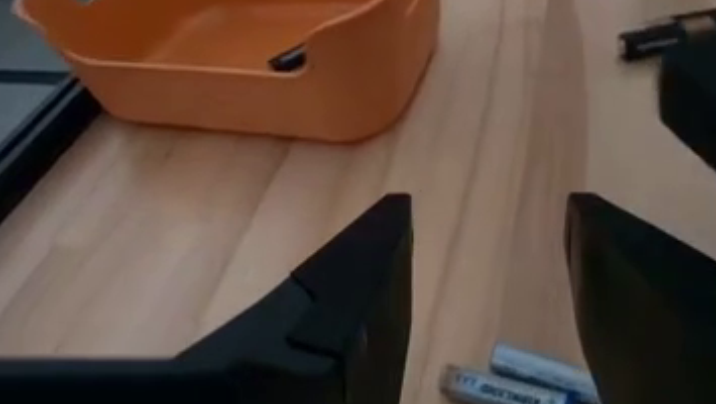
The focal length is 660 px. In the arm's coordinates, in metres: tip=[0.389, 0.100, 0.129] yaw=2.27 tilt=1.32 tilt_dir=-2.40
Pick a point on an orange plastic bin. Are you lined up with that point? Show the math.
Orange plastic bin: at (249, 3)
Where the gripper would land if lowered straight down: below the image
Offset right in the image ≈ -0.143 m
Offset up in the image ≈ 0.316 m
Image right, in the arm's axes = (cos(yaw), sin(yaw)) = (cos(2.27), sin(2.27)) = (-0.644, 0.765)
Image up, in the arm's axes = (-sin(yaw), cos(yaw)) = (-0.765, -0.644)
Move = offset right * image right + offset up * image up = -0.143 * (-0.644, 0.765) + 0.316 * (-0.765, -0.644) = (-0.150, -0.313) m
New position = tip + move = (0.389, 0.100) + (-0.150, -0.313) = (0.239, -0.213) m
Distance to move = sqrt((-0.150)^2 + (-0.313)^2) = 0.347 m
Lined up (within 0.02 m)? 0.347 >= 0.02, so no
